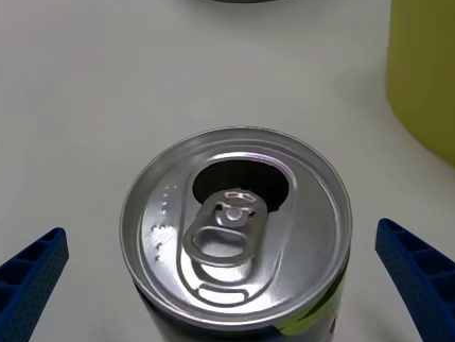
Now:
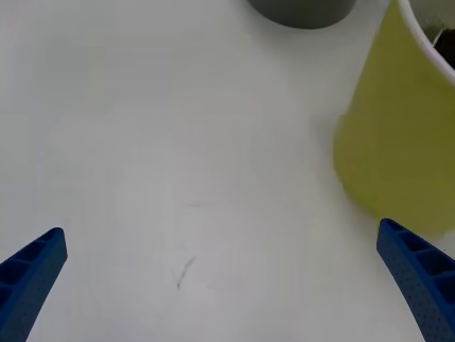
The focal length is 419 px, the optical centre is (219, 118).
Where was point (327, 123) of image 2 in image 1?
[364, 86]
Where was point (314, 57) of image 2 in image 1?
[306, 23]
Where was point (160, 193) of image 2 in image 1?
[101, 274]
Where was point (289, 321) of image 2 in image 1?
out of view
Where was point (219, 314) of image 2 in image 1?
out of view
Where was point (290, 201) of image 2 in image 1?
[360, 213]
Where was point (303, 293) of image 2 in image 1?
out of view
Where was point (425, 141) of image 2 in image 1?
out of view
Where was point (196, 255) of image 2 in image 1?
out of view
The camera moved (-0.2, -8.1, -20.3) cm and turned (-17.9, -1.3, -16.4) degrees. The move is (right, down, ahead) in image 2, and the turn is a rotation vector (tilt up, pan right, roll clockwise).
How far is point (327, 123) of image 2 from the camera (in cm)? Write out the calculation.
Match in image 1: (364, 86)
Lens distortion: small
Corrected for the turn = (364, 86) rotated by (17.9, 1.3, 16.4) degrees = (407, -4)
Parallax in y = -4 - 123 = -127 px
Pixels from centre = -4 - 118 = -122 px
Depth = (focal length · move down - pixels from centre · move ahead) / parallax = (419 · (-8.1) - (-122) · (-20.3)) / (-127) = (-3393.9 - 2476.6) / (-127) = -5870.5 / (-127) = 46.2 cm
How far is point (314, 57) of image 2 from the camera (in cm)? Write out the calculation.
Match in image 1: (306, 23)
Lens distortion: small
Corrected for the turn = (306, 23) rotated by (17.9, 1.3, 16.4) degrees = (374, -94)
Parallax in y = -94 - 57 = -151 px
Pixels from centre = -94 - 118 = -212 px
Depth = (focal length · move down - pixels from centre · move ahead) / parallax = (419 · (-8.1) - (-212) · (-20.3)) / (-151) = (-3393.9 - 4303.6) / (-151) = -7697.5 / (-151) = 51.0 cm
